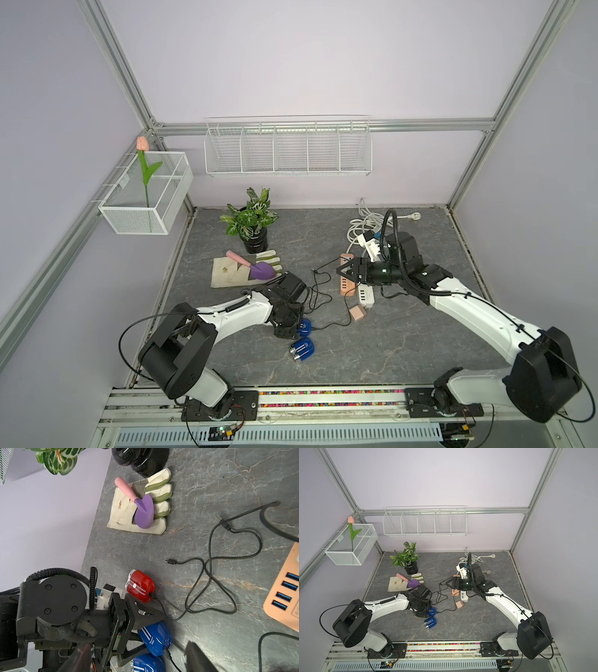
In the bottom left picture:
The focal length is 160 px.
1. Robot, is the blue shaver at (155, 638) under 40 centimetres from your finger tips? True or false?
True.
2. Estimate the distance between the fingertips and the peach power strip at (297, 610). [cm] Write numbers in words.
Eighteen centimetres.
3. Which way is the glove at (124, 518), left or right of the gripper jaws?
Left.
